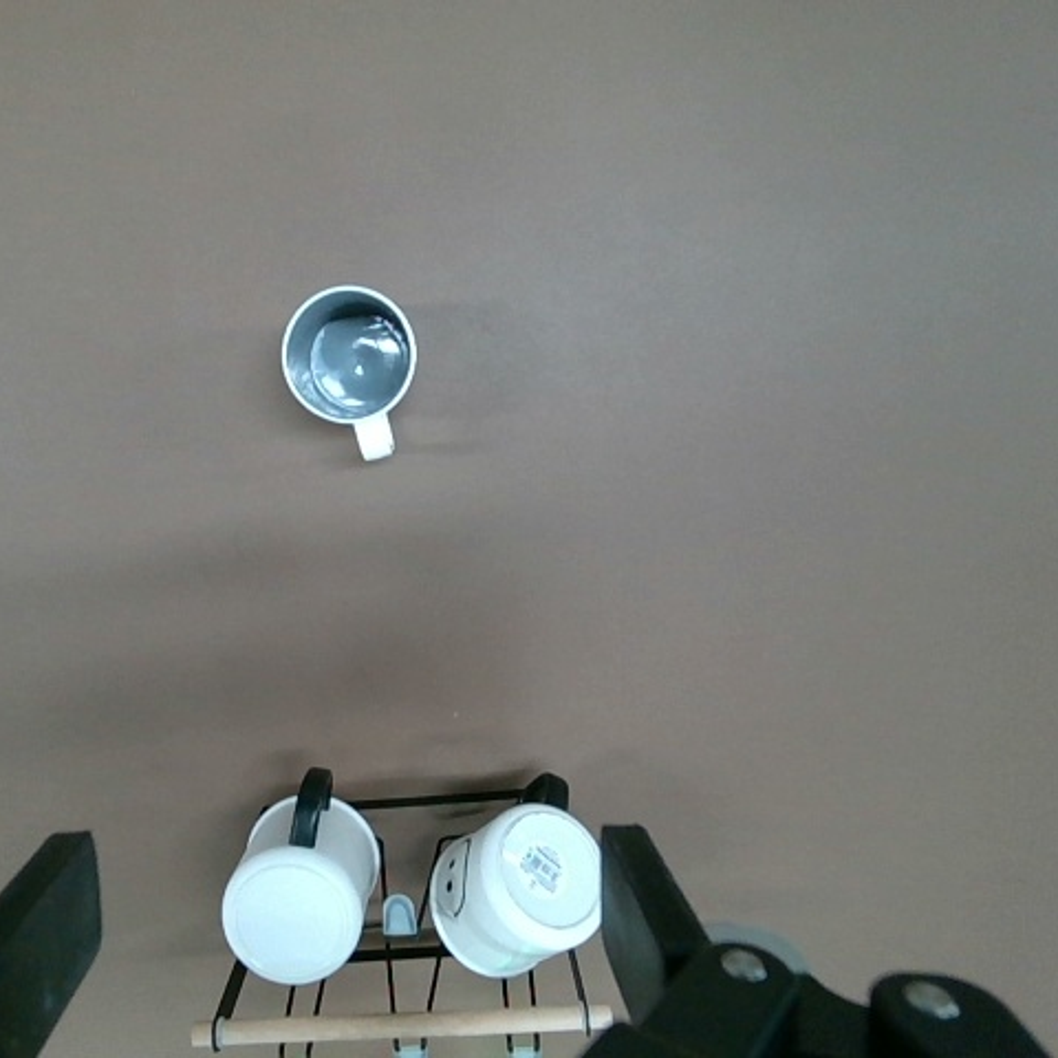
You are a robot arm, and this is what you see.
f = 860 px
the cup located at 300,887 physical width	8.1 cm
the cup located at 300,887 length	12.0 cm
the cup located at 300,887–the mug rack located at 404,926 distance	7.1 cm
